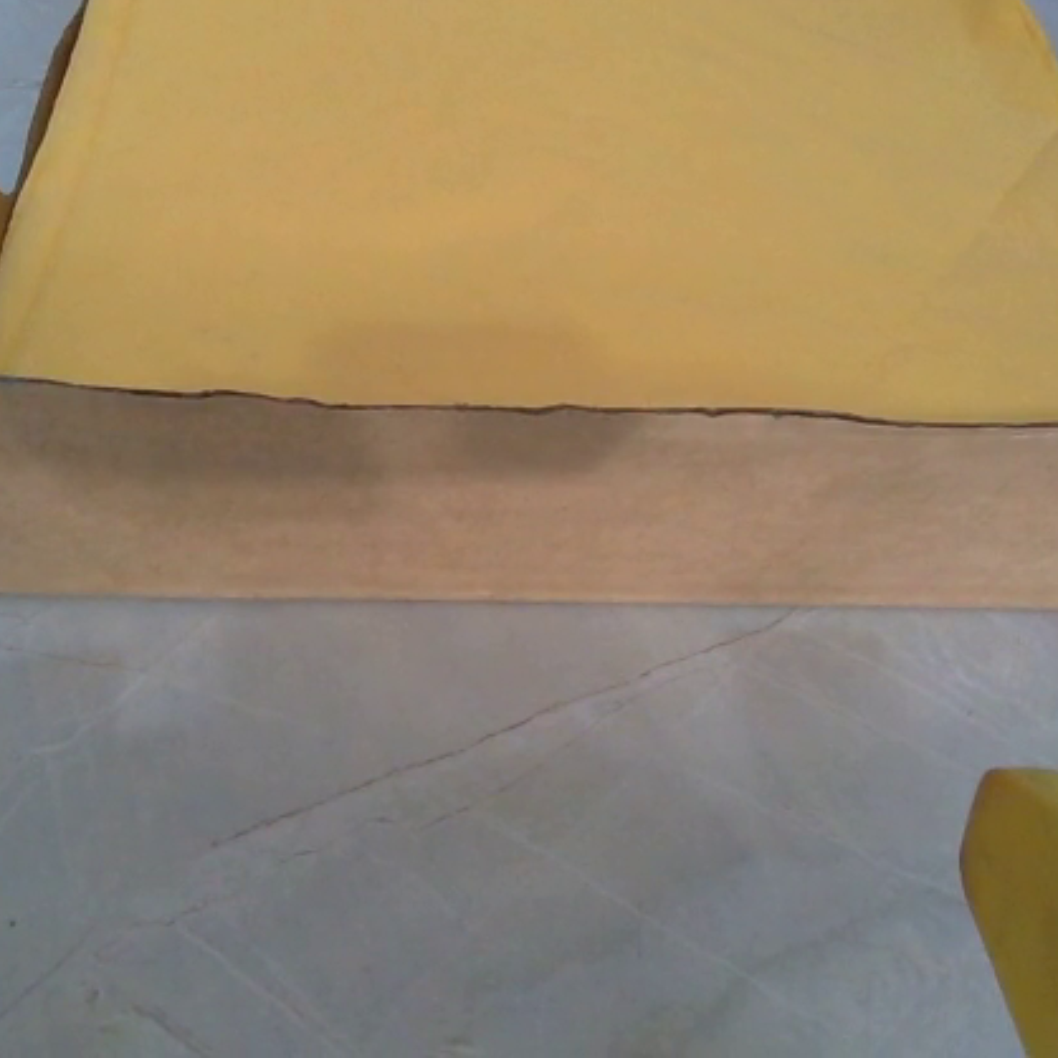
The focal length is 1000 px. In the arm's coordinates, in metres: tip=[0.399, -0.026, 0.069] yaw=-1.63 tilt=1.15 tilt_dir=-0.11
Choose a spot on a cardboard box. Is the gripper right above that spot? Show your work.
Cardboard box: at (72, 489)
Going straight down, the gripper lands at: (420, 961)
Offset right in the picture ~ -0.049 m
Offset up in the picture ~ 0.047 m
Picture right, in the arm's axes = (cos(yaw), sin(yaw)) = (cos(-1.63), sin(-1.63)) = (-0.059, -0.998)
Picture up, in the arm's axes = (-sin(yaw), cos(yaw)) = (0.998, -0.059)
Move = offset right * picture right + offset up * picture up = -0.049 * (-0.059, -0.998) + 0.047 * (0.998, -0.059) = (0.050, 0.046) m
Goal = tip + move = (0.399, -0.026) + (0.050, 0.046) = (0.449, 0.020) m
Distance to move = sqrt(0.050**2 + 0.046**2) = 0.068 m
Lined up (within 0.02 m)? 0.068 >= 0.02, so no
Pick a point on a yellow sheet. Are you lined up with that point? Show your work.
Yellow sheet: at (431, 122)
Going straight down, the gripper lands at: (420, 961)
Offset right in the picture ~ -0.003 m
Offset up in the picture ~ 0.141 m
Picture right, in the arm's axes = (cos(yaw), sin(yaw)) = (cos(-1.63), sin(-1.63)) = (-0.059, -0.998)
Picture up, in the arm's axes = (-sin(yaw), cos(yaw)) = (0.998, -0.059)
Move = offset right * picture right + offset up * picture up = -0.003 * (-0.059, -0.998) + 0.141 * (0.998, -0.059) = (0.141, -0.005) m
Goal = tip + move = (0.399, -0.026) + (0.141, -0.005) = (0.540, -0.031) m
Distance to move = sqrt(0.141**2 + (-0.005)**2) = 0.141 m
Lined up (within 0.02 m)? 0.141 >= 0.02, so no
